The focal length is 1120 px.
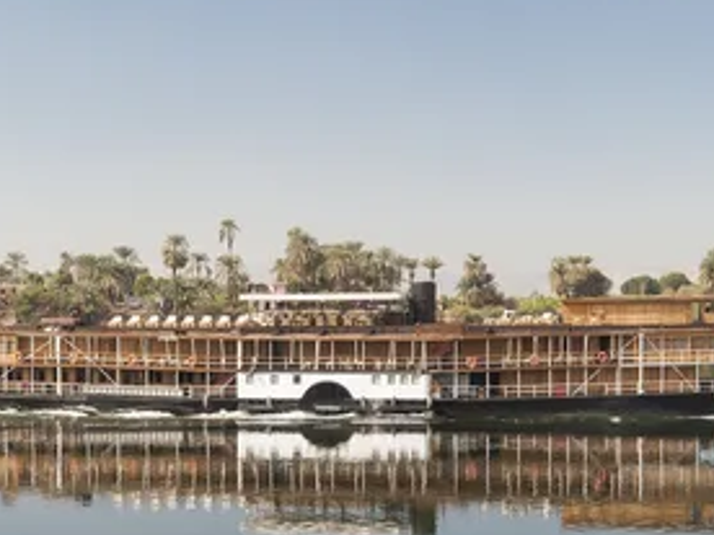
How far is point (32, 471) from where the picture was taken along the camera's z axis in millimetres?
60679

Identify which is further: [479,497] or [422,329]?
[422,329]

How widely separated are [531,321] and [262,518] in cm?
3463

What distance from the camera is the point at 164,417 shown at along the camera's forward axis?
79.1m

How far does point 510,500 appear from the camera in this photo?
51838 mm

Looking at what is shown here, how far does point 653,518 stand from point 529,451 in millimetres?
17551

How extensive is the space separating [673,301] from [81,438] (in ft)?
132

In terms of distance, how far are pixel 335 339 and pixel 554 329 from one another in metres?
15.2

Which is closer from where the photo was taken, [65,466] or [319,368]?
[65,466]

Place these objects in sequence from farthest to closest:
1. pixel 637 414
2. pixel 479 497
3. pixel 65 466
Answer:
pixel 637 414 > pixel 65 466 > pixel 479 497

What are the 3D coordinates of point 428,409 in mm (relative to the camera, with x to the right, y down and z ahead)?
(4845, 9741, 75840)

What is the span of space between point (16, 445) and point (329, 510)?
27049mm

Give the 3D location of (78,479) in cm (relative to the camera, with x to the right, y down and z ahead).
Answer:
(-1431, 1102, 5827)

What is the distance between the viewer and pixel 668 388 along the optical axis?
7573 centimetres

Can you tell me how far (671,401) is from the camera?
2898 inches

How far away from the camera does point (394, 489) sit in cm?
5466

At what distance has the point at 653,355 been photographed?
75.9 meters

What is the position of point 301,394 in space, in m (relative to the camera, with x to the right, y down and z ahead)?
(-3.83, 8.91, 78.05)

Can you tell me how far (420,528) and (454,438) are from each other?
79.7ft

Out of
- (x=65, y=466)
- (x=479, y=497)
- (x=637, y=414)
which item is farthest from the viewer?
(x=637, y=414)

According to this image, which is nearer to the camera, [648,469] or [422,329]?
[648,469]

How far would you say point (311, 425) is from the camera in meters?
77.0

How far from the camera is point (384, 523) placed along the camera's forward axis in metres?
47.5
